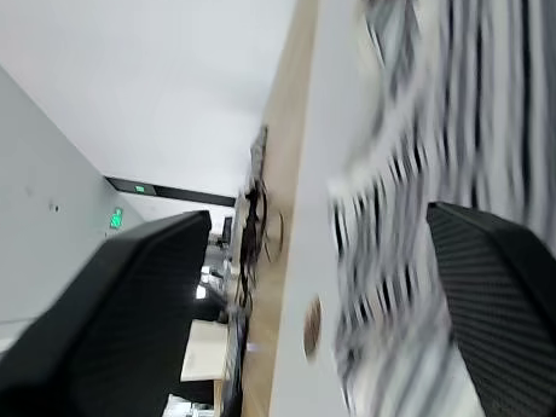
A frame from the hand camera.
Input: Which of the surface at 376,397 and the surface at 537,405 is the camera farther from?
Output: The surface at 376,397
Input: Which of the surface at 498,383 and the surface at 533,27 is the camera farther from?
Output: The surface at 533,27
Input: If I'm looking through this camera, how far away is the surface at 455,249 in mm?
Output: 83 millimetres
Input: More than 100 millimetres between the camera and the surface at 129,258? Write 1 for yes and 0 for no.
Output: 0
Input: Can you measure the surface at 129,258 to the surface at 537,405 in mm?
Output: 72 millimetres
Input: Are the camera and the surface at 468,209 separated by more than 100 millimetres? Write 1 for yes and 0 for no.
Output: 0
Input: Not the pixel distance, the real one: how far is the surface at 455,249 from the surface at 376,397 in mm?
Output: 116 millimetres
